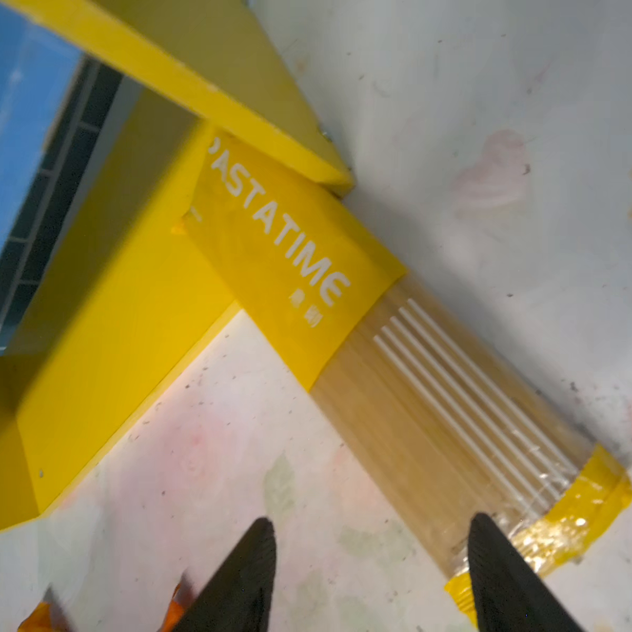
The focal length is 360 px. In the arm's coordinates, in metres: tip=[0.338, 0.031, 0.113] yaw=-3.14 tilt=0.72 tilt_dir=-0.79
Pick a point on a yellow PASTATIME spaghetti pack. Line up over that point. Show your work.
Yellow PASTATIME spaghetti pack: pixel (426, 394)
Spot straight below the gripper: (446, 459)
Offset right in the image ≈ -0.007 m
Offset up in the image ≈ 0.025 m
Image right, in the arm's axes = (cos(yaw), sin(yaw)) = (cos(-3.14), sin(-3.14)) = (-1.000, -0.002)
Image up, in the arm's axes = (-sin(yaw), cos(yaw)) = (0.002, -1.000)
Move = offset right × image right + offset up × image up = -0.007 × (-1.000, -0.002) + 0.025 × (0.002, -1.000) = (0.007, -0.025) m
Goal = tip + move = (0.338, 0.031) + (0.007, -0.025) = (0.345, 0.006) m
Length of the move = √(0.007² + (-0.025)²) = 0.026 m
Lined up already (within 0.02 m)? 0.026 ≥ 0.02, so no
